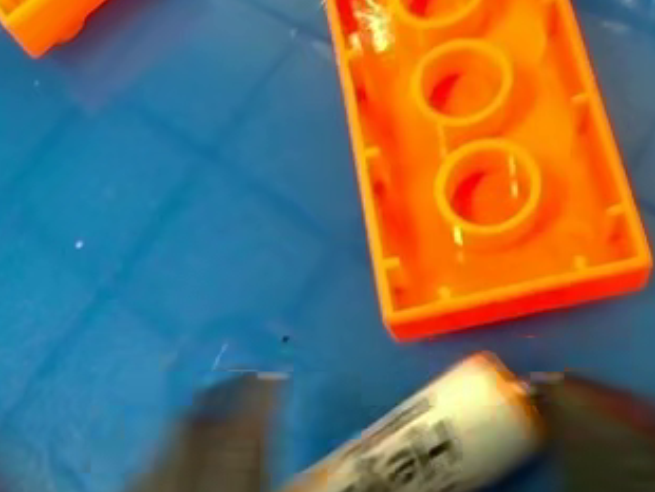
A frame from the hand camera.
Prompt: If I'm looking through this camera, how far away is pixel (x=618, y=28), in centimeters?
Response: About 12.9 cm.

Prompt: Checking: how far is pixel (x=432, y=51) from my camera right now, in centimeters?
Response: About 12.3 cm.

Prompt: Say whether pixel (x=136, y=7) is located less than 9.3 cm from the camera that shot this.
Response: No.

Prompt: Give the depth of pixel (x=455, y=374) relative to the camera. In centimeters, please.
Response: About 10.0 cm.

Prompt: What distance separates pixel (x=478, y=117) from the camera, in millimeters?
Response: About 116 mm.

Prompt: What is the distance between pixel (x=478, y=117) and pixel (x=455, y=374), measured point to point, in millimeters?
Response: About 36 mm.

